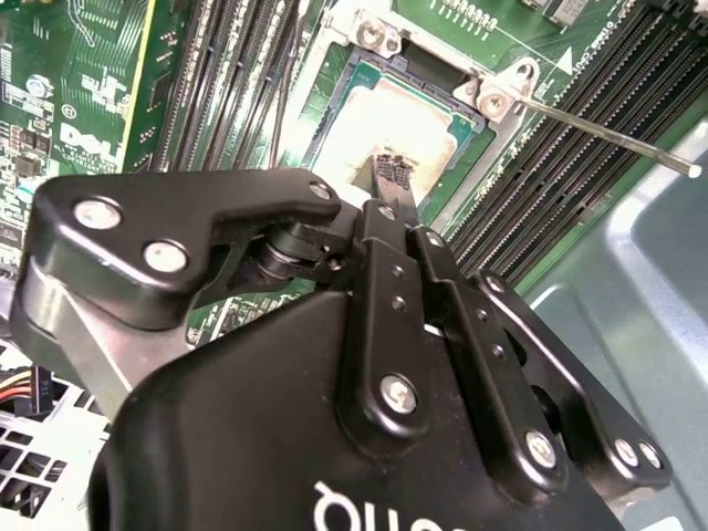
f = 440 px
(1) Between the surface at (461, 34) and the surface at (596, 264), which is further from where the shot was taken?
Solution: Looking at the surface at (596, 264) and the surface at (461, 34), the one further back is the surface at (596, 264).
(2) From the camera's point of view, is the surface at (523, 289) or the surface at (293, 112) farther away?
Solution: Comparing the surface at (293, 112) with the surface at (523, 289), the object at greater depth is the surface at (523, 289).
(3) Let me know the depth of the surface at (687, 412).
Solution: The surface at (687, 412) is at a depth of 118 millimetres.
(4) closest to cam between the surface at (586, 396) and the surface at (647, 21)?
Solution: Of the surface at (586, 396) and the surface at (647, 21), the one in front from the camera's view is the surface at (586, 396).
(5) Give me the direct distance from the surface at (687, 412) to the surface at (586, 396).
Solution: Straight-line distance, the surface at (687, 412) to the surface at (586, 396): 43 millimetres.
